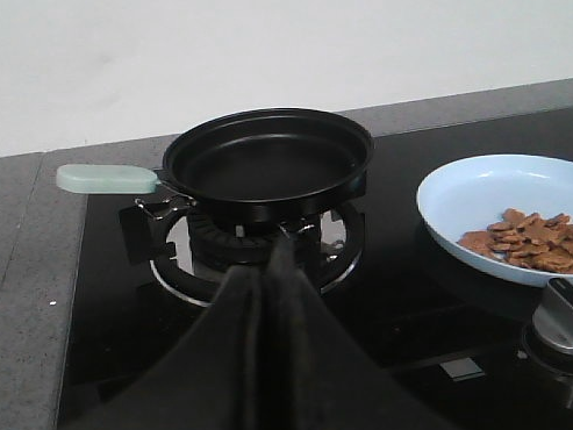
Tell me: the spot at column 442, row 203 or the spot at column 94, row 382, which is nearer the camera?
The spot at column 94, row 382.
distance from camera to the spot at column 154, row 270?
45.4 cm.
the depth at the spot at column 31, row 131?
66.1 cm.
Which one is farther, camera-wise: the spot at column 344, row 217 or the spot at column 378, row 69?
The spot at column 378, row 69.
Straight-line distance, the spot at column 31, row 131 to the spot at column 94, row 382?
39.9 cm.
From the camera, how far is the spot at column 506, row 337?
38.3 cm.
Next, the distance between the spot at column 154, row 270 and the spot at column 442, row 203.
25.3 cm.
